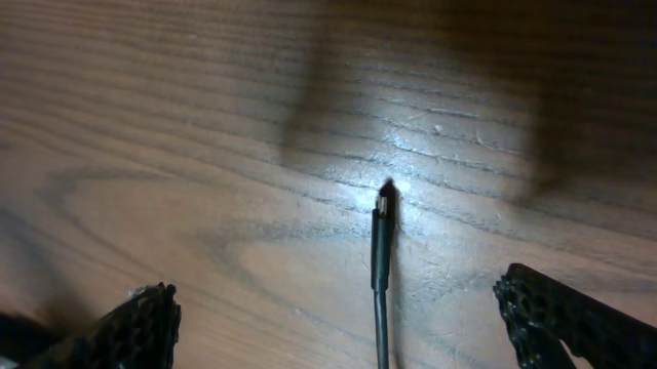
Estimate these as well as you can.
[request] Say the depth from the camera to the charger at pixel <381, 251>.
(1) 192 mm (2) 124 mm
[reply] 2
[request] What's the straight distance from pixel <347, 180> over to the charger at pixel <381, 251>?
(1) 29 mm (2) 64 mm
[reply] 1
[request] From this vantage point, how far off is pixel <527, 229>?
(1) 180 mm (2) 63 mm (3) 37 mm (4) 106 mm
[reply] 4
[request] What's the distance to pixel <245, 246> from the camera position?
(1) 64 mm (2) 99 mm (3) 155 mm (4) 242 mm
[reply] 3
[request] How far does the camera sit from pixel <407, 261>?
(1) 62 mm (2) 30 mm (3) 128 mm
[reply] 3
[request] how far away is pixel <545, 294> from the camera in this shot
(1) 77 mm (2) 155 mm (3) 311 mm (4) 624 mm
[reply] 1
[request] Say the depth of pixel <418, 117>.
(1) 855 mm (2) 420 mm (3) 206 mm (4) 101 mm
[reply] 4
